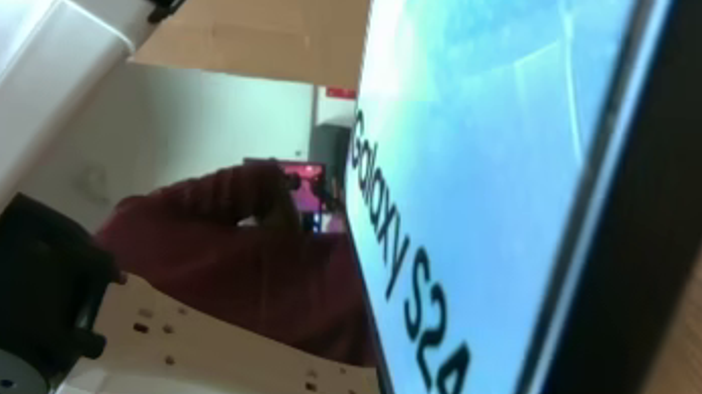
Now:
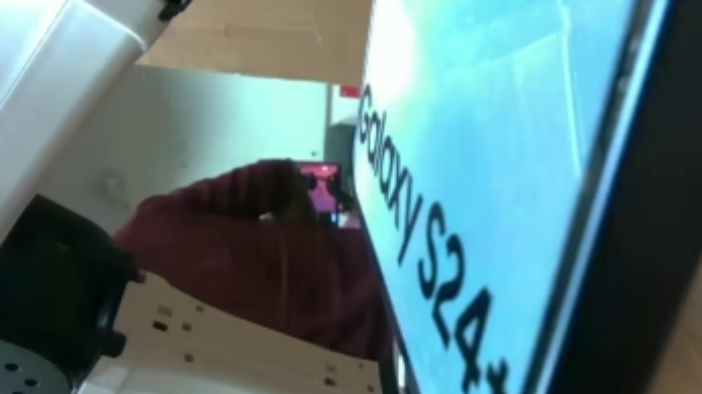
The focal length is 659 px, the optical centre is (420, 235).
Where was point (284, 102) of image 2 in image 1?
[269, 100]
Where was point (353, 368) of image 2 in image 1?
[334, 373]
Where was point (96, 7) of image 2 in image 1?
[84, 7]
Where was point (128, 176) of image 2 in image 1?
[109, 171]
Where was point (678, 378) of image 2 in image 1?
[658, 389]
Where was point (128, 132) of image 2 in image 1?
[110, 127]
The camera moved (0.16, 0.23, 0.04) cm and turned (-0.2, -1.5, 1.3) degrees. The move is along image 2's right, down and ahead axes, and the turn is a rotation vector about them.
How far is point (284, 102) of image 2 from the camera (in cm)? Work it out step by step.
Match in image 1: (269, 100)
Lens distortion: small
With the camera's turn undone = (269, 100) rotated by (0.2, 1.5, -1.3) degrees = (284, 102)
Parallax in x = 284 - 284 = 0 px, too small to triangulate
Estimated depth ~ 350.0 cm
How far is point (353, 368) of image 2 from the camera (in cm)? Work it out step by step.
Match in image 1: (334, 373)
Lens distortion: small
With the camera's turn undone = (334, 373) rotated by (0.2, 1.5, -1.3) degrees = (355, 372)
Parallax in y = 372 - 368 = 4 px, too small to triangulate
Estimated depth ~ 40.9 cm
